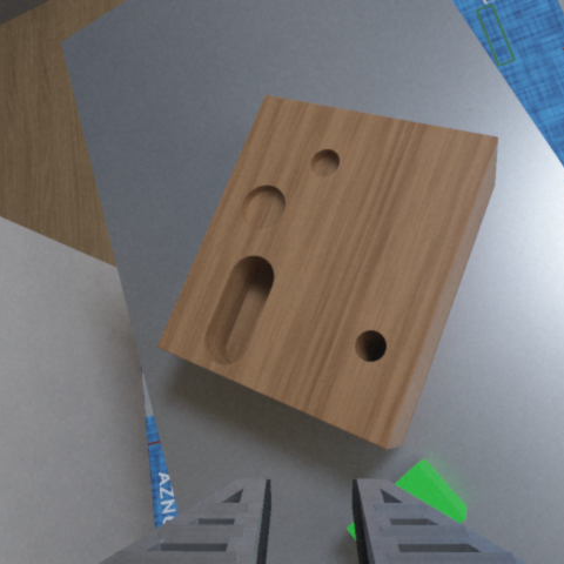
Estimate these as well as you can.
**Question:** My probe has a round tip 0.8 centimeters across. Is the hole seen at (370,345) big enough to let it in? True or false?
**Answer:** true

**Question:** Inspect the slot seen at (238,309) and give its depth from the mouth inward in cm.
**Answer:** 2.8

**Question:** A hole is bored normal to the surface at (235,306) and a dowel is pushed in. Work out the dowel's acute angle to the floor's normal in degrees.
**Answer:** 89

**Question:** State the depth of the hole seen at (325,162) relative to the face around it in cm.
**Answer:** 0.8

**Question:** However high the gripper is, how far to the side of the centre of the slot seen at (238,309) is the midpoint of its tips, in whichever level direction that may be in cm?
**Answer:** 11.7

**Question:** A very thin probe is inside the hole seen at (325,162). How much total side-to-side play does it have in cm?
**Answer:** 1.7

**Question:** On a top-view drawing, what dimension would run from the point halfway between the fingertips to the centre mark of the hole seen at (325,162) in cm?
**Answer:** 15.8

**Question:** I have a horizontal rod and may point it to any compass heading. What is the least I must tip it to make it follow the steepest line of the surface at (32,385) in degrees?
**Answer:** 90

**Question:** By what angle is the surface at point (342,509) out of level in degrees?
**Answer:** 0

